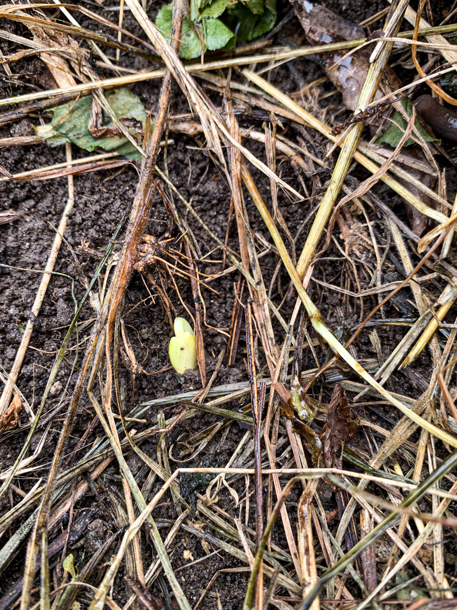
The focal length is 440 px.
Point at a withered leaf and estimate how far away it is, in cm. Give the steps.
Pixel: (337, 427)
Edge pixels: (331, 467), (344, 388)
Size in pixels = sqrt((344 - 331)^2 + (467 - 388)^2) = 80 px
Physical size: about 2.6 cm
Distance from the camera = focal length * physical size / size in pixels = 440 * 2.6 / 80 = 14.3 cm
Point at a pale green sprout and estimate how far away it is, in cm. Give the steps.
Pixel: (183, 347)
Edge pixels: (182, 317), (183, 373)
Size in pixels = sqrt((183 - 182)^2 + (373 - 317)^2) = 56 px
Physical size: about 2.0 cm
Distance from the camera = focal length * physical size / size in pixels = 440 * 2.0 / 56 = 15.7 cm
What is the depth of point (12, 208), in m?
0.159
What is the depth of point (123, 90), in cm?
17.1
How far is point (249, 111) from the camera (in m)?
0.170
